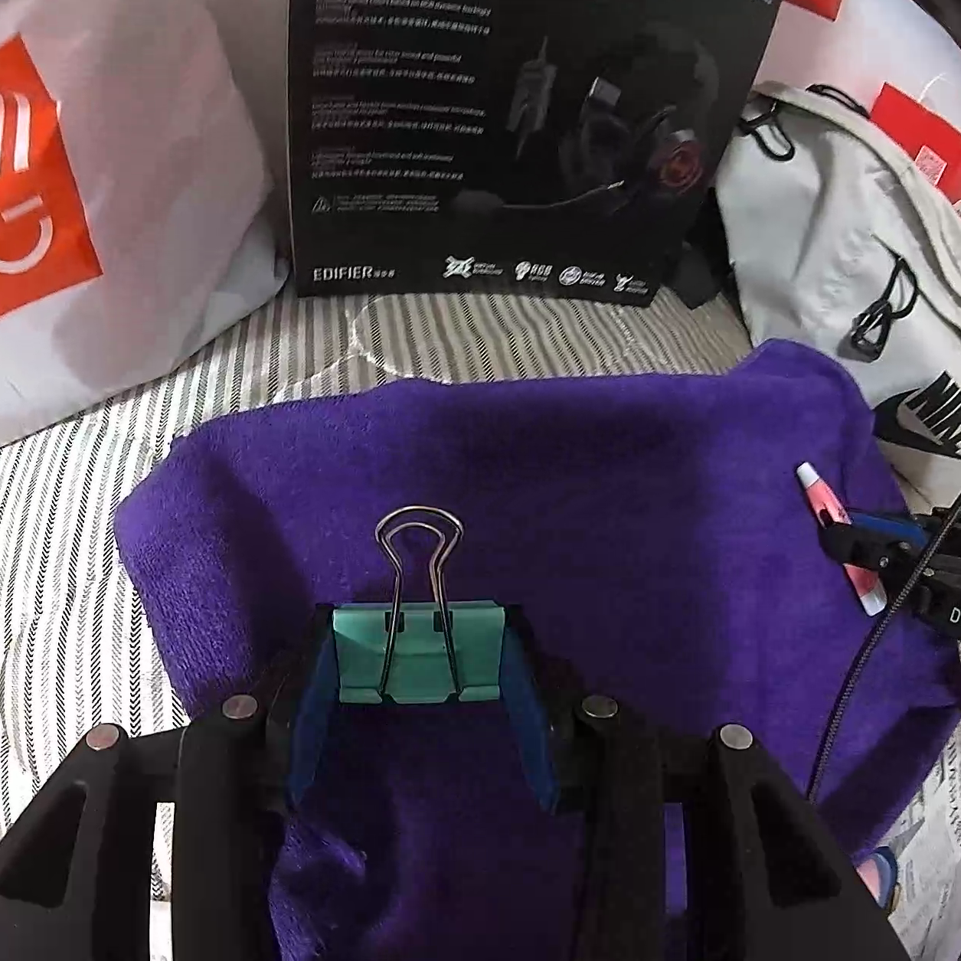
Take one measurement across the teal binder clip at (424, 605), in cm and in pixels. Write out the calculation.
True span ≈ 3.5 cm
Endpoints: (348, 605), (498, 605)
Span in the image = 498 − 348 = 150 px
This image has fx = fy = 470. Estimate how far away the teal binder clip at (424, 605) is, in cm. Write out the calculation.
Depth = focal length × true span ÷ span in the image = 470 × 3.5 ÷ 150 = 11.0 cm
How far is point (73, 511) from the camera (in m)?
0.15
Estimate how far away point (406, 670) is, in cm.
10.8
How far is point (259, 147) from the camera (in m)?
0.14
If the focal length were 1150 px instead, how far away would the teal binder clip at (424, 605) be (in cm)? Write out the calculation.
Depth = focal length × true span ÷ span in the image = 1150 × 3.5 ÷ 150 = 26.8 cm
